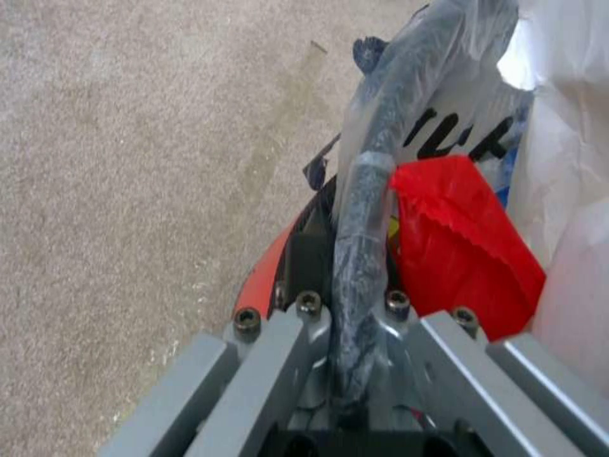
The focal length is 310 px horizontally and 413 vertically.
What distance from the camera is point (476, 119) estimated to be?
0.551 ft

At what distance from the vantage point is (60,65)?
45.9 cm

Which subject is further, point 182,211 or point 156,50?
point 156,50

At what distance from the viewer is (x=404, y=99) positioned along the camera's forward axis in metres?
0.12

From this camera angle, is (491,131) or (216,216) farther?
(216,216)

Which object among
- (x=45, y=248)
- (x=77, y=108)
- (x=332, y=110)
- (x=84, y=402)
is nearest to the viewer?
(x=84, y=402)

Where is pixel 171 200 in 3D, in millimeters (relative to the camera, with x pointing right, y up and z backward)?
(-189, 28, -438)

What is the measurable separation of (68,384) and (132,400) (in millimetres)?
65

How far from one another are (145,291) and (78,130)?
207mm

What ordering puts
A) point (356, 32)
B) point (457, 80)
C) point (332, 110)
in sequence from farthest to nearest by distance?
point (356, 32), point (332, 110), point (457, 80)

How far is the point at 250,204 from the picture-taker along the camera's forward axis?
1.576ft

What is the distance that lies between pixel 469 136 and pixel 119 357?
37.5 centimetres

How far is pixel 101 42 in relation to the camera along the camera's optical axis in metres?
0.50

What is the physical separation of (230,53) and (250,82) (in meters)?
0.06

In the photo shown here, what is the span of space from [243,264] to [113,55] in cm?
34.2

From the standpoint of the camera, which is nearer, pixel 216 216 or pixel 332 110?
pixel 216 216

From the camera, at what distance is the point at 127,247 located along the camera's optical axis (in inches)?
15.45

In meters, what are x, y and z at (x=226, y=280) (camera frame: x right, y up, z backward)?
(-0.107, -0.054, -0.421)

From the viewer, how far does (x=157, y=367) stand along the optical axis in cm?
35.1

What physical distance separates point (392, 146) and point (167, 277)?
355mm

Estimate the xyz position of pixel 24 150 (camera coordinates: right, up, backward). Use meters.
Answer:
(-0.361, 0.074, -0.394)

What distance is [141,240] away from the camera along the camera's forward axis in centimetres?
40.1

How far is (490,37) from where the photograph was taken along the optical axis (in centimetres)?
13.9
